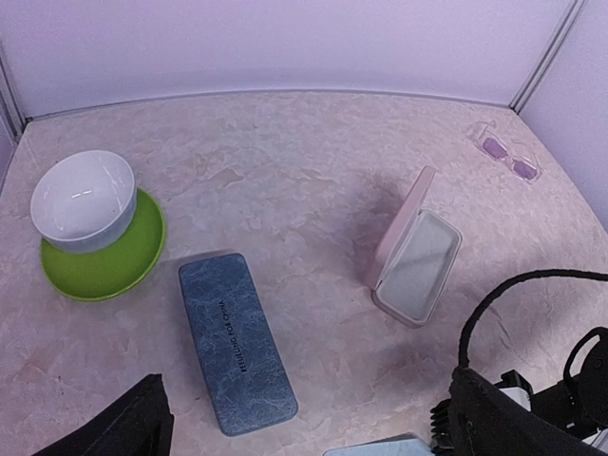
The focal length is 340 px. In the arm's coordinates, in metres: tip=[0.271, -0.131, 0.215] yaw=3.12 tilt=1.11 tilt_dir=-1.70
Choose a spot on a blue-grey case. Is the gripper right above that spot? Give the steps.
Blue-grey case: pixel (252, 394)
Where the gripper would land: (264, 425)
Offset right in the image ≈ -0.011 m
Offset up in the image ≈ 0.026 m
Image right, in the arm's axes = (cos(yaw), sin(yaw)) = (cos(3.12), sin(3.12)) = (-1.000, 0.022)
Image up, in the arm's axes = (-sin(yaw), cos(yaw)) = (-0.022, -1.000)
Move = offset right · image right + offset up · image up = -0.011 · (-1.000, 0.022) + 0.026 · (-0.022, -1.000) = (0.010, -0.026) m
Target = tip + move = (0.271, -0.131) + (0.010, -0.026) = (0.281, -0.157) m
Length of the move = √(0.010² + (-0.026)²) = 0.028 m
Lined up (within 0.02 m)? 0.028 ≥ 0.02, so no
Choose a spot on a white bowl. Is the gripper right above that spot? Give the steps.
White bowl: pixel (83, 204)
Where the gripper would land: (264, 425)
Offset right in the image ≈ -0.216 m
Offset up in the image ≈ 0.200 m
Image right, in the arm's axes = (cos(yaw), sin(yaw)) = (cos(3.12), sin(3.12)) = (-1.000, 0.022)
Image up, in the arm's axes = (-sin(yaw), cos(yaw)) = (-0.022, -1.000)
Move = offset right · image right + offset up · image up = -0.216 · (-1.000, 0.022) + 0.200 · (-0.022, -1.000) = (0.212, -0.205) m
Target = tip + move = (0.271, -0.131) + (0.212, -0.205) = (0.483, -0.336) m
Length of the move = √(0.212² + (-0.205)²) = 0.295 m
Lined up (within 0.02 m)? 0.295 ≥ 0.02, so no
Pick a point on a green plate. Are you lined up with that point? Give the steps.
Green plate: pixel (98, 275)
Where the gripper would land: (264, 425)
Offset right in the image ≈ -0.178 m
Offset up in the image ≈ 0.128 m
Image right, in the arm's axes = (cos(yaw), sin(yaw)) = (cos(3.12), sin(3.12)) = (-1.000, 0.022)
Image up, in the arm's axes = (-sin(yaw), cos(yaw)) = (-0.022, -1.000)
Move = offset right · image right + offset up · image up = -0.178 · (-1.000, 0.022) + 0.128 · (-0.022, -1.000) = (0.175, -0.132) m
Target = tip + move = (0.271, -0.131) + (0.175, -0.132) = (0.446, -0.263) m
Length of the move = √(0.175² + (-0.132)²) = 0.219 m
Lined up (within 0.02 m)? 0.219 ≥ 0.02, so no
